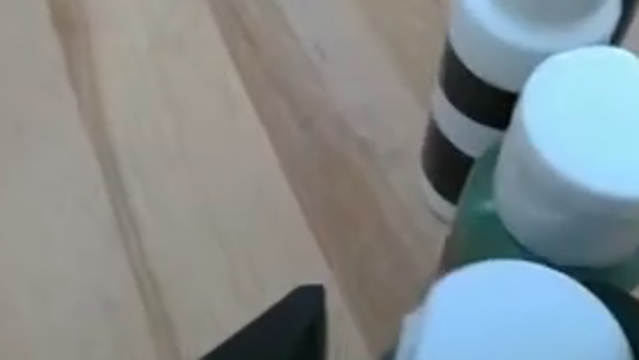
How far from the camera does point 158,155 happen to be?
221mm

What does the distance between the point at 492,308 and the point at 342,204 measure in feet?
0.43

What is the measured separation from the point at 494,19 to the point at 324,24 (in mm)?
111

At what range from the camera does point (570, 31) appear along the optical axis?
0.14 metres

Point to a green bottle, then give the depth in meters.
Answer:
[591, 183], 0.096 meters

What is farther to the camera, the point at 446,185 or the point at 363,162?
the point at 363,162

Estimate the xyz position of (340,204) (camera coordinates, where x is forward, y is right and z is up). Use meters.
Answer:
(0.213, 0.006, -0.007)

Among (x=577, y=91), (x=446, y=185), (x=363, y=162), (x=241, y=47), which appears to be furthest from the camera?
(x=241, y=47)

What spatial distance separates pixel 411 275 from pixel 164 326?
6.6 cm

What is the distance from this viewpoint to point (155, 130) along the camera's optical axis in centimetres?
22.6

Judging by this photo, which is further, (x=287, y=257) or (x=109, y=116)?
(x=109, y=116)

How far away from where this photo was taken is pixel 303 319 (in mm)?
91

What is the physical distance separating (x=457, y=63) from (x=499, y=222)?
55 mm

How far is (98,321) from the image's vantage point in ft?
0.64

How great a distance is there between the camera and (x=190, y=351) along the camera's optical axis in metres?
0.19

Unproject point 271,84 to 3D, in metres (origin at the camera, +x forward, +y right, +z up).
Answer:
(0.236, -0.015, 0.030)

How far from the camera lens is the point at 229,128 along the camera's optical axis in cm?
22.7

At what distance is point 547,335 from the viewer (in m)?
0.08
